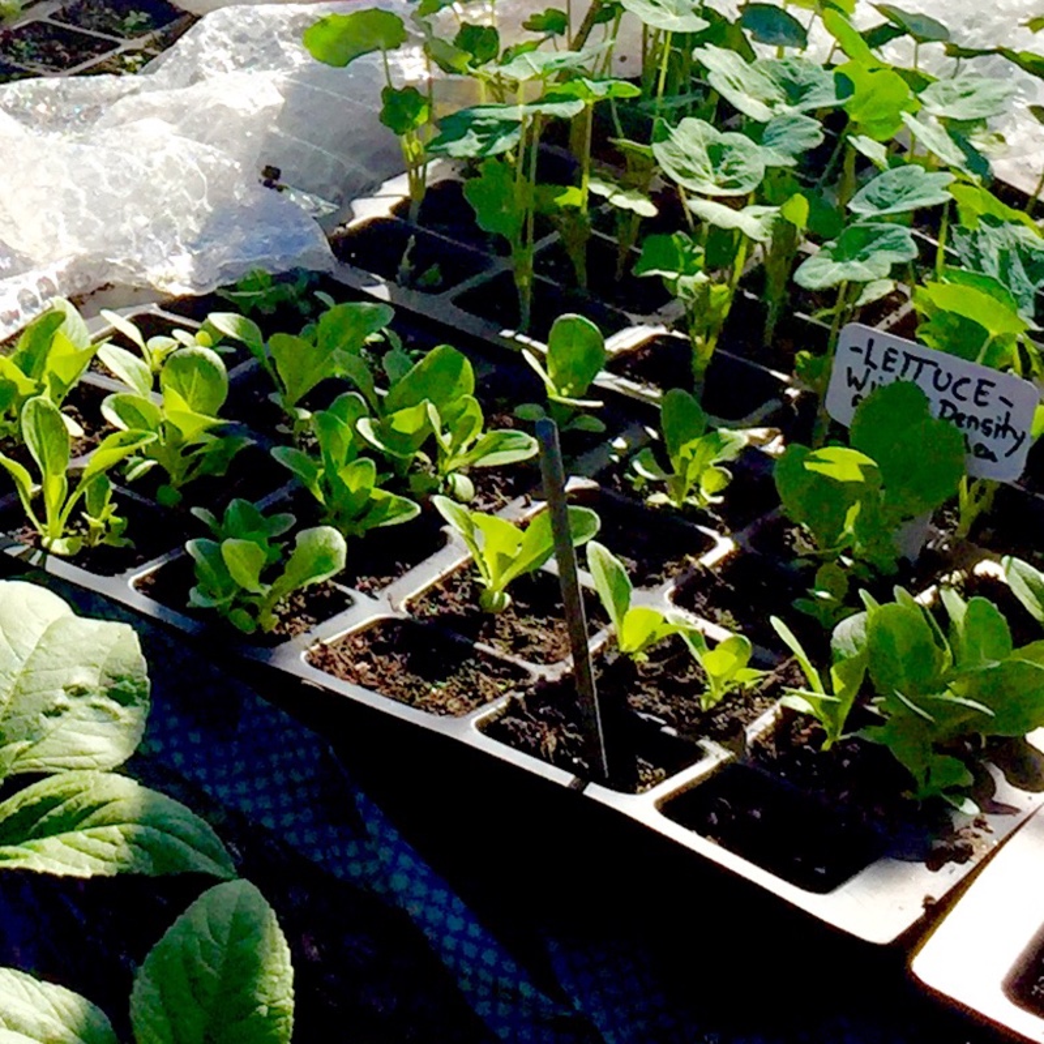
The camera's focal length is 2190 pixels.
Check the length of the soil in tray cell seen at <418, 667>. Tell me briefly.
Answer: Around 6 cm, longest side.
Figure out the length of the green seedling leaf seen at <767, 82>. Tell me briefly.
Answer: 4 cm or so.
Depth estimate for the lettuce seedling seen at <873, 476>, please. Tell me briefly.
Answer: Somewhere near 57 cm.
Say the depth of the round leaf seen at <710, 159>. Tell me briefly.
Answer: The round leaf seen at <710, 159> sits about 63 cm away.
